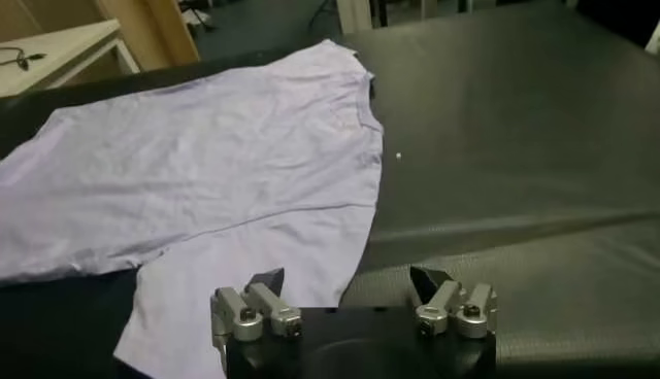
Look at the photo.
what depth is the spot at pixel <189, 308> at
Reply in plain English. 25.9 cm or so.
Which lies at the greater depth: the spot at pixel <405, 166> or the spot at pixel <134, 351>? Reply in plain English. The spot at pixel <405, 166> is farther.
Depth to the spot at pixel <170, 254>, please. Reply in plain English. Somewhere near 29.8 cm.
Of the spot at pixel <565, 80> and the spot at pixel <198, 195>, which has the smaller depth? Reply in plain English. The closer one is the spot at pixel <198, 195>.
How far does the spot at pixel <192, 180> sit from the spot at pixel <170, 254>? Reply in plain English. Approximately 11.0 cm.
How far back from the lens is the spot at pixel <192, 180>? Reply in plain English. It's 38.3 cm away.
